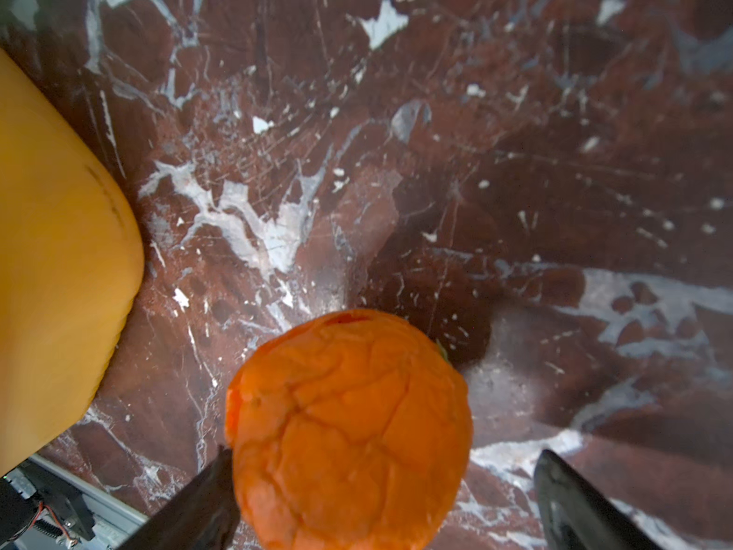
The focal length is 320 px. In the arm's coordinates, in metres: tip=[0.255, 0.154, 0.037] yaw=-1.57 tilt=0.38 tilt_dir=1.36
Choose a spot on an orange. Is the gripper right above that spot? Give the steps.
Orange: at (350, 425)
Spot straight below the gripper: (417, 392)
Offset right in the image ≈ -0.004 m
Offset up in the image ≈ 0.026 m (as if seen from straight overhead; perspective puts the point's pixel below the landing spot)
Image right, in the arm's axes = (cos(yaw), sin(yaw)) = (cos(-1.57), sin(-1.57)) = (0.001, -1.000)
Image up, in the arm's axes = (-sin(yaw), cos(yaw)) = (1.000, 0.001)
Move = offset right × image right + offset up × image up = -0.004 × (0.001, -1.000) + 0.026 × (1.000, 0.001) = (0.026, 0.004) m
New position = tip + move = (0.255, 0.154) + (0.026, 0.004) = (0.281, 0.158) m
Distance to move = √(0.026² + 0.004²) = 0.026 m
Lined up (within 0.02 m)? 0.026 ≥ 0.02, so no
